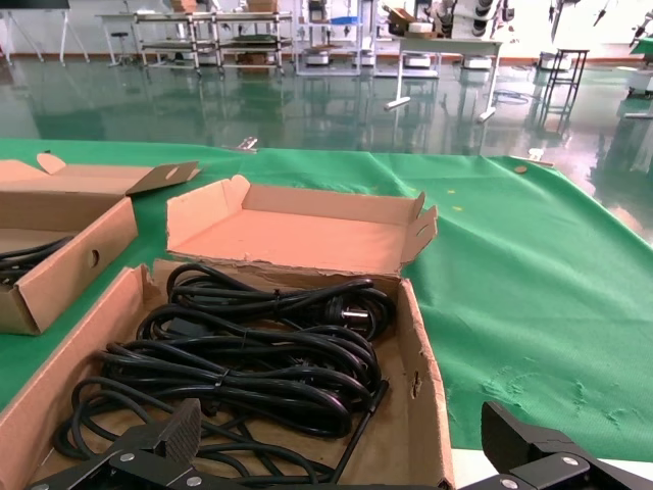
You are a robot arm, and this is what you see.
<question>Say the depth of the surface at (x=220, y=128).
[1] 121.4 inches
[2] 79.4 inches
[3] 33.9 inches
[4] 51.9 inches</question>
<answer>1</answer>
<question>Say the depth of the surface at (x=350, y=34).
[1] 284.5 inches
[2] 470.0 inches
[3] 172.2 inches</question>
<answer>3</answer>
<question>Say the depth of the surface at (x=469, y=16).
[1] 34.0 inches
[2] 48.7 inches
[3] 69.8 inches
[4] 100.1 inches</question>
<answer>4</answer>
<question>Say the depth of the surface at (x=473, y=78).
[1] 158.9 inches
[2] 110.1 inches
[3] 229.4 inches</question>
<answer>1</answer>
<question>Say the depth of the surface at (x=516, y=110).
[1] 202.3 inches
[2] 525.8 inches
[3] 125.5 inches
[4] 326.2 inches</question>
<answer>3</answer>
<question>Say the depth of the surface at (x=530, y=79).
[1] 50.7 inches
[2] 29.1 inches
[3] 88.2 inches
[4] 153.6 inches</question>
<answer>4</answer>
